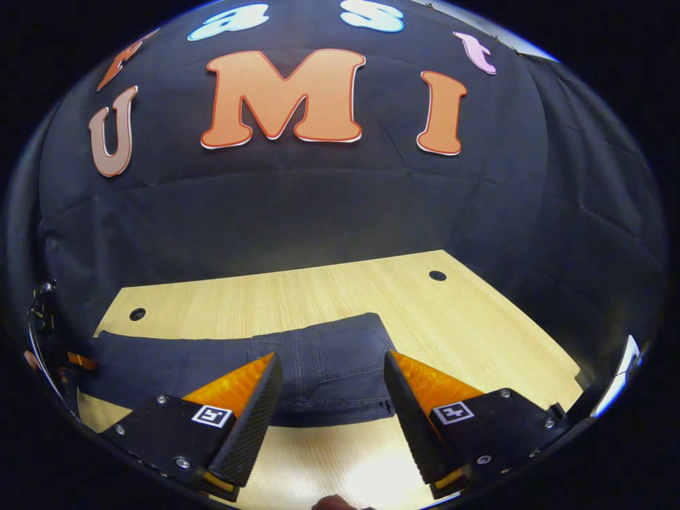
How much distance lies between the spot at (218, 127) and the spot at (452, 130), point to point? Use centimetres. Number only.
59.2

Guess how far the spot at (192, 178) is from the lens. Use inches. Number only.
16.6

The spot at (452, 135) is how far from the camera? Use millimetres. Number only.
495

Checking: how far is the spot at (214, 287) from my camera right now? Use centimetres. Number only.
57.2

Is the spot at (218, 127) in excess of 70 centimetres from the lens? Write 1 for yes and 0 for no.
0

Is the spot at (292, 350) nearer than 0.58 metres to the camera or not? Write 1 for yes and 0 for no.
1

